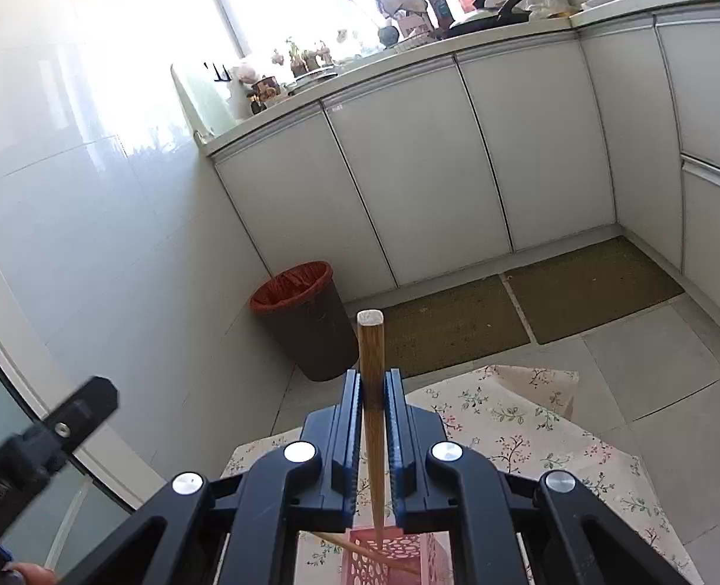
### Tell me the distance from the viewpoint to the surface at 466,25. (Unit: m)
0.887

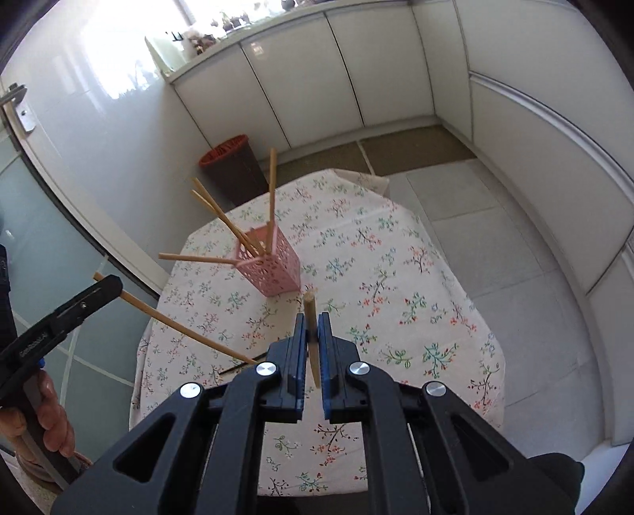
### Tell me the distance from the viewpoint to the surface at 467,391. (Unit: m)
0.222

